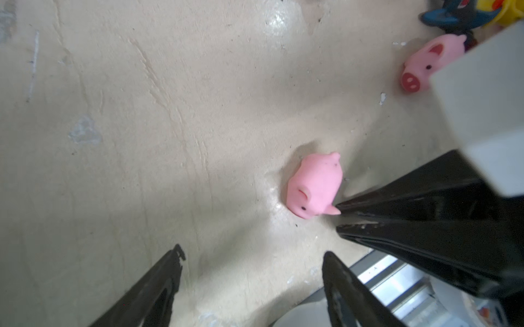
Where does the pink pig at x=313, y=185 sit laterally compared with the fingertips?
(a) left 1.7 inches
(b) right 1.7 inches
(b)
Quick one: in the hand's frame, is the pink pig at x=313, y=185 up or down from the tool line, and how far?
up 0.7 inches
